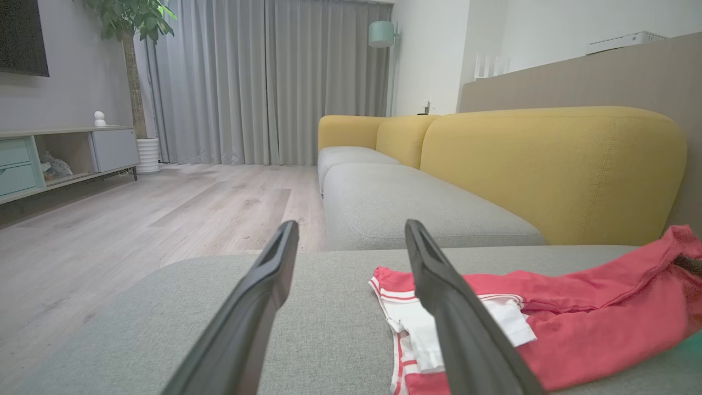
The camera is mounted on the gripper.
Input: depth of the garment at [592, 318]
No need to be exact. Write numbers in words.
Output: Twenty-six centimetres
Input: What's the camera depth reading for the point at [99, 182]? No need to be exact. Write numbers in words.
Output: Two hundred thirty-two centimetres
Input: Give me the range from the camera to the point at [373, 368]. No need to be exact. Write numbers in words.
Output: Twenty-four centimetres
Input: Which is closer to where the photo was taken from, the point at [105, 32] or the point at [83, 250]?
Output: The point at [83, 250]
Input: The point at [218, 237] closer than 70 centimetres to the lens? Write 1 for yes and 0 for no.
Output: 0
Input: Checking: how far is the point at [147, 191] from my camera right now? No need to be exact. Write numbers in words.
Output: Two hundred fourteen centimetres
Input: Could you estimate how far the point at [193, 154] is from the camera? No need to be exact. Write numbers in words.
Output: Three hundred thirty-seven centimetres
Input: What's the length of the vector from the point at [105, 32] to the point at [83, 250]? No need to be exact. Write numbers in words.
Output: Two hundred thirty-six centimetres
